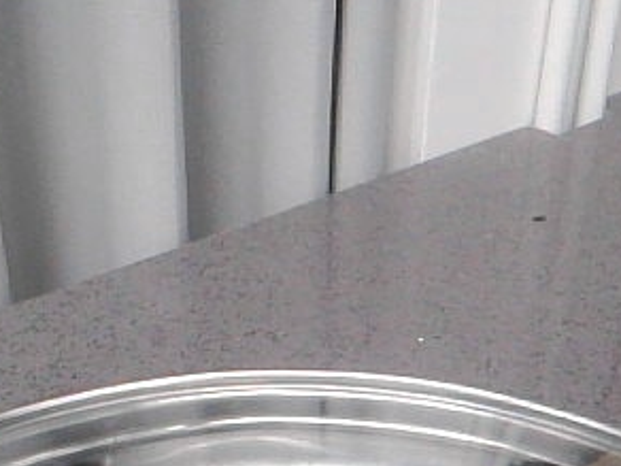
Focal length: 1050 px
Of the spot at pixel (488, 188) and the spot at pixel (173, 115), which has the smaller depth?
The closer one is the spot at pixel (173, 115).

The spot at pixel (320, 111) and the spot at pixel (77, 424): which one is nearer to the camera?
The spot at pixel (77, 424) is closer to the camera.

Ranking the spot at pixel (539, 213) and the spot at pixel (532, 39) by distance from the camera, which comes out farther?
The farther one is the spot at pixel (532, 39).

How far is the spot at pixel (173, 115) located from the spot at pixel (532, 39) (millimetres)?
approx 295 millimeters

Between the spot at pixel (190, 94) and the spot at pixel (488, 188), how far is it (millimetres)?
Roughly 201 millimeters in a straight line.

